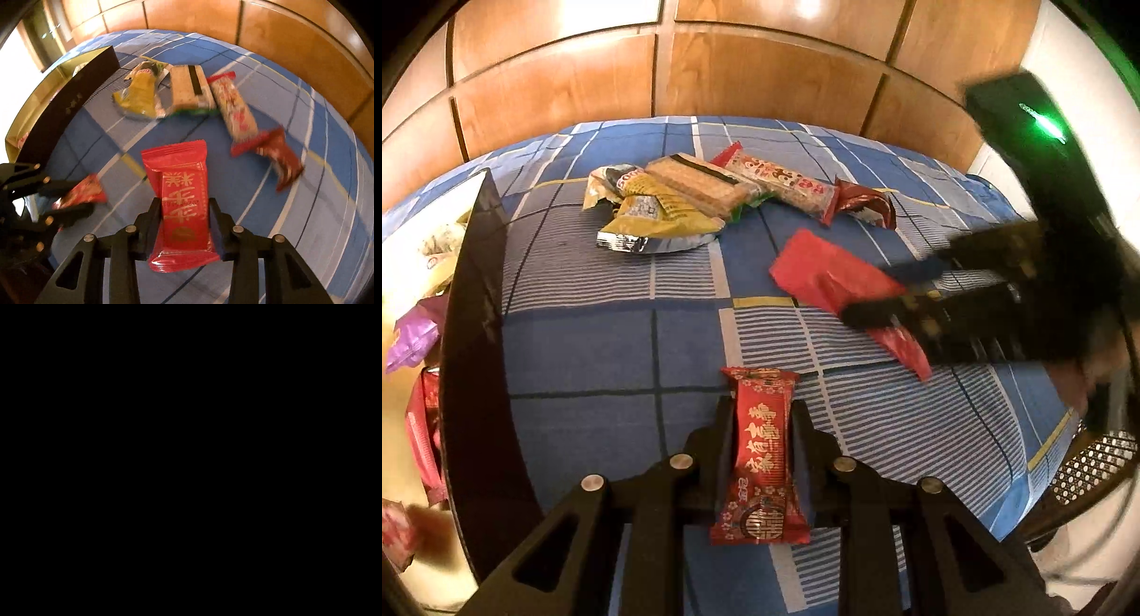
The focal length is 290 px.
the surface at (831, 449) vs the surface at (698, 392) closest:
the surface at (831, 449)
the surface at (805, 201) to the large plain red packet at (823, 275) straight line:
9 cm
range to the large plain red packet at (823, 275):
16 cm
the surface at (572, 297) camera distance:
14 cm
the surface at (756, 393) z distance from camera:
11 cm
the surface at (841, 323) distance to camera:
16 cm
